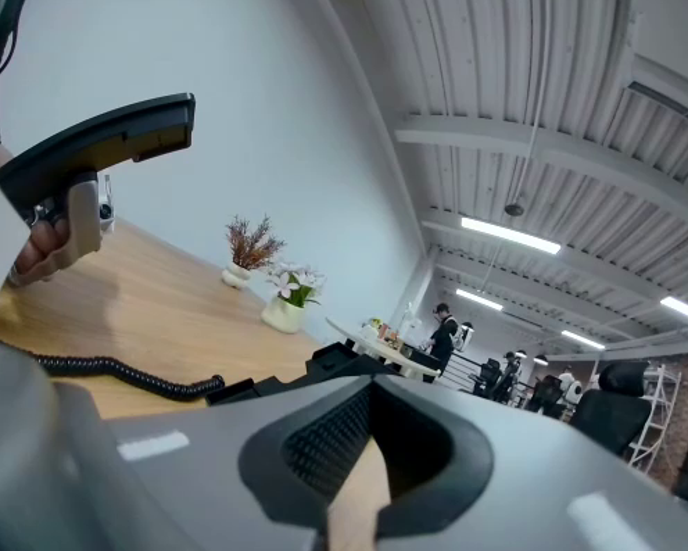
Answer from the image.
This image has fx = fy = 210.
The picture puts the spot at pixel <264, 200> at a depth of 130cm.
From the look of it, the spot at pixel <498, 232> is 192cm from the camera.
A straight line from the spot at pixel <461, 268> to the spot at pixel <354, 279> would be 249cm long.
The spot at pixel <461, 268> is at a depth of 366cm.
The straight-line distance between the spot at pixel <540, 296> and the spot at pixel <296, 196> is 426cm.
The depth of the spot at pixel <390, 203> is 244cm.
